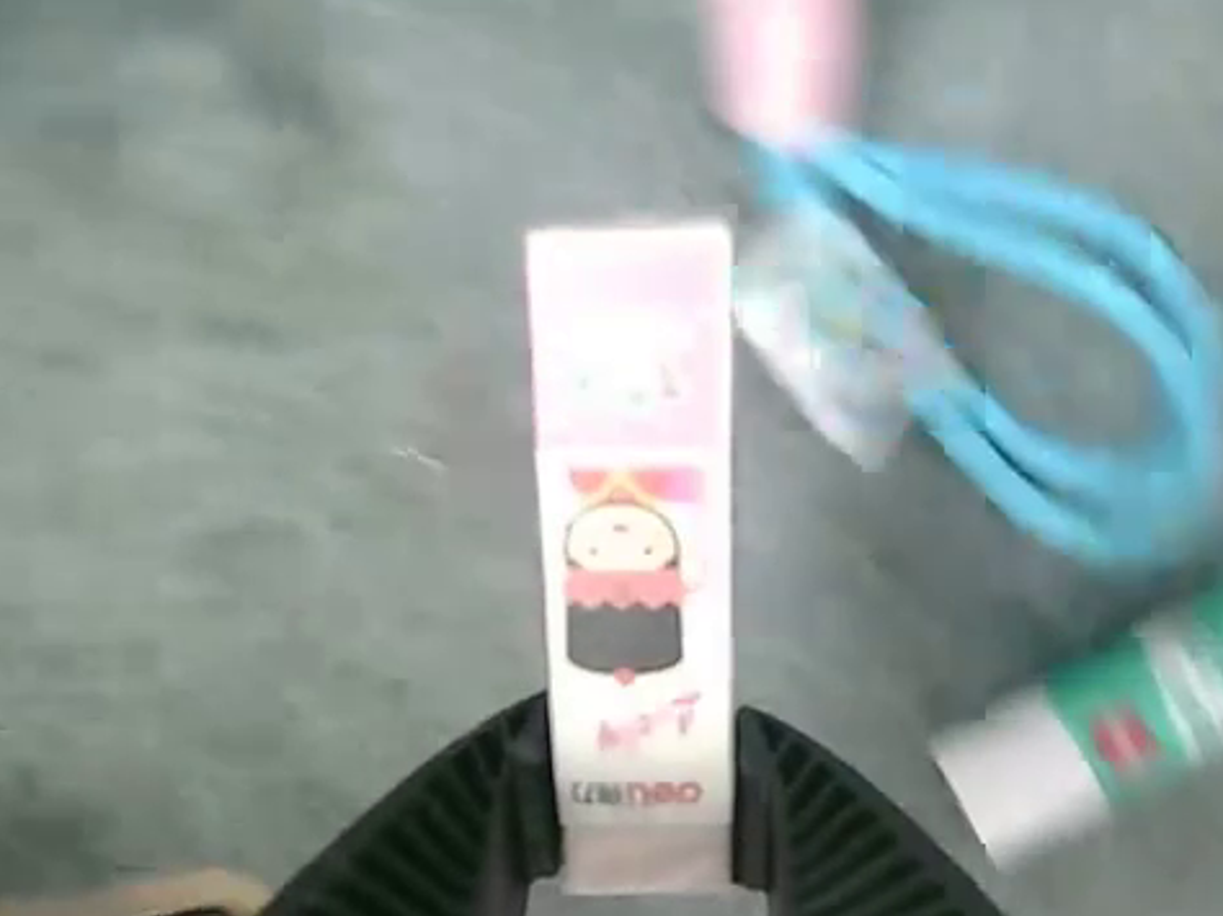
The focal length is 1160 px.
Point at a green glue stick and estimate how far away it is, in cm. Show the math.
Pixel: (1188, 685)
Edges: (1145, 619), (1214, 760)
Span in pixels = √((1214 - 1145)² + (760 - 619)²) = 157 px
Actual span ≈ 2.7 cm
Distance = focal length · actual span / span in pixels = 1160 · 2.7 / 157 = 19.9 cm
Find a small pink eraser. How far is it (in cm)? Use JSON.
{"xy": [625, 530], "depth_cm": 11.3}
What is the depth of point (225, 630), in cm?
18.9
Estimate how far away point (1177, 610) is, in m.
0.21
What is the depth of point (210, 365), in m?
0.18
